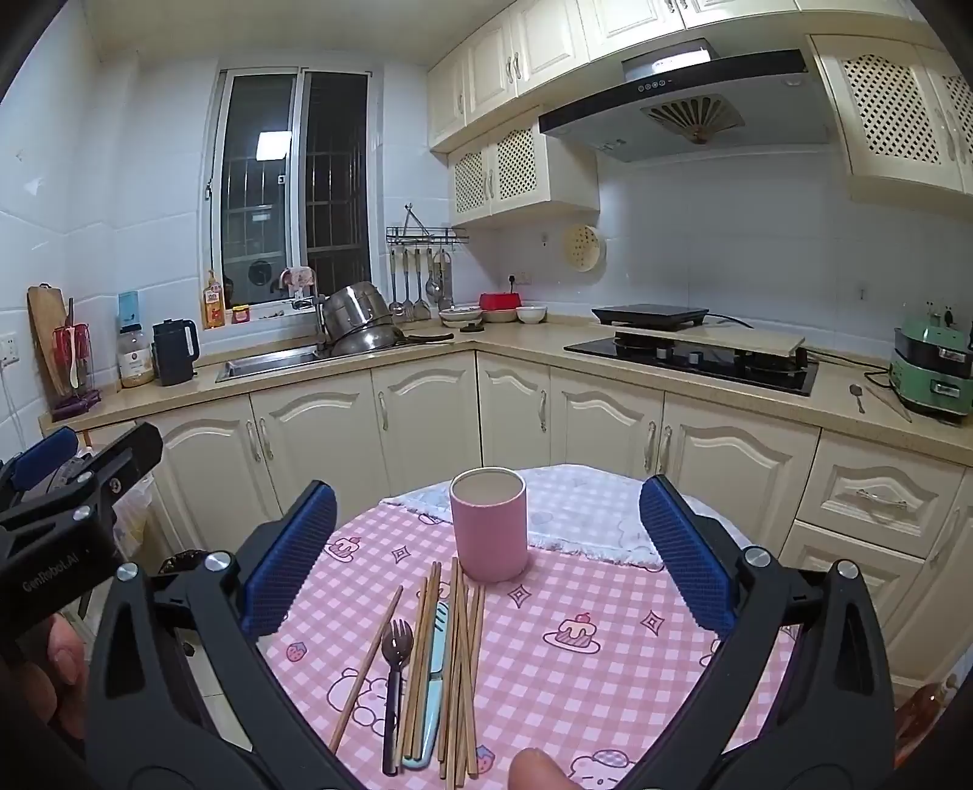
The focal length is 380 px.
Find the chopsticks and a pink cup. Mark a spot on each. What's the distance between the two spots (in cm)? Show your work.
Chopsticks: at (460, 663), depth ≈ 26.1 cm
Pink cup: at (488, 523), depth ≈ 35.3 cm
Offset across the image ≈ 11.2 cm
Depth offset = 35.3 - 26.1 = 9.2 cm
Total distance = sqrt(offset across the image^2 + depth offset^2) = sqrt(11.2^2 + 9.2^2) = 14.5 cm
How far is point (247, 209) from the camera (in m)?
1.38
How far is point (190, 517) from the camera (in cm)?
90.0
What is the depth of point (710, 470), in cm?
76.5
